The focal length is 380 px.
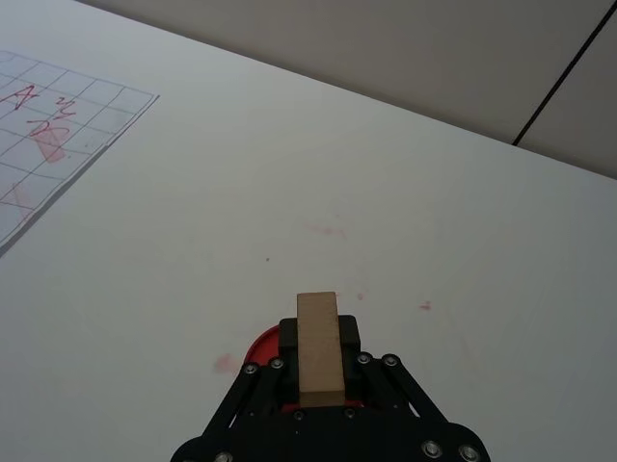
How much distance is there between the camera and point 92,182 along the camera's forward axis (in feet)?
0.812

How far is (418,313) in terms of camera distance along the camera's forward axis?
0.240m

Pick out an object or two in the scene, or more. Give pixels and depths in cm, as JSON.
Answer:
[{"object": "stamp", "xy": [319, 351], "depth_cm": 14.8}]

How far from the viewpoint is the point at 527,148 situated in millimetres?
409

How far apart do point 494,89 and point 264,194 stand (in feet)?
0.884

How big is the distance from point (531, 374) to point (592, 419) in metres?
0.040

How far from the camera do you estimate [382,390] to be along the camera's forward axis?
0.129 m

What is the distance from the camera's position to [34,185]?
24.0 centimetres

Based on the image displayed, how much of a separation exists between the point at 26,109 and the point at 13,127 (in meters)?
0.020

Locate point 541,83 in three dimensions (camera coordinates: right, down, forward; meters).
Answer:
(0.223, -0.143, 0.362)

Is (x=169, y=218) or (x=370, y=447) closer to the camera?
(x=370, y=447)

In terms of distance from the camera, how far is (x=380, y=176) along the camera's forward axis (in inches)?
11.64

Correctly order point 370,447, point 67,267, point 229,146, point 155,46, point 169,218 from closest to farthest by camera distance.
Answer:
1. point 370,447
2. point 67,267
3. point 169,218
4. point 229,146
5. point 155,46

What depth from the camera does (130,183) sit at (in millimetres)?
252

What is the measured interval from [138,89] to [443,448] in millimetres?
320

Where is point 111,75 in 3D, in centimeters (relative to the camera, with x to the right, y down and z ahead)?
(-16.4, -12.8, 30.8)

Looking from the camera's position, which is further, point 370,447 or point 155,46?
point 155,46

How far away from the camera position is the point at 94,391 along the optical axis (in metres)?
0.187
